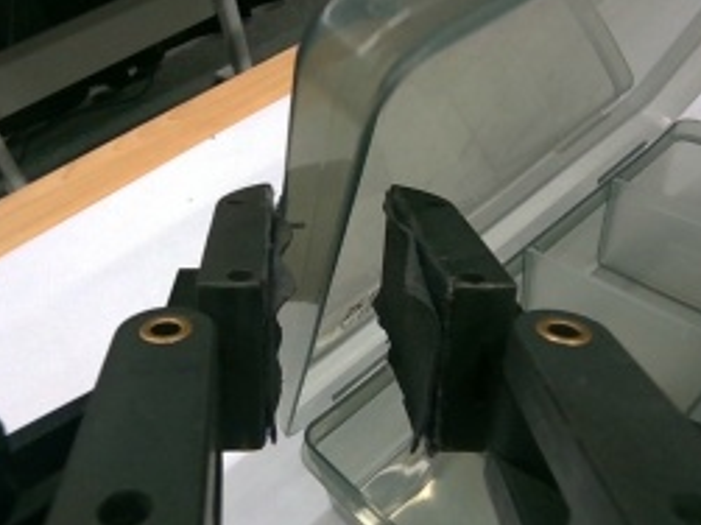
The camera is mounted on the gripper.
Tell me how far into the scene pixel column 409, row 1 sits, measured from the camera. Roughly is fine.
Close to 8 centimetres.
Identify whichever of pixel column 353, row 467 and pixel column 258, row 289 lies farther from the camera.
pixel column 353, row 467
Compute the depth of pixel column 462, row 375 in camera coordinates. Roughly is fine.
It's roughly 8 centimetres from the lens.
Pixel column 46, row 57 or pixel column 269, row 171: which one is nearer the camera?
It's pixel column 269, row 171.
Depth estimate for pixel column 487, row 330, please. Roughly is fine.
Looks like 8 centimetres.
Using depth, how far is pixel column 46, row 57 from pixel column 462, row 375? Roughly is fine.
Around 168 centimetres.
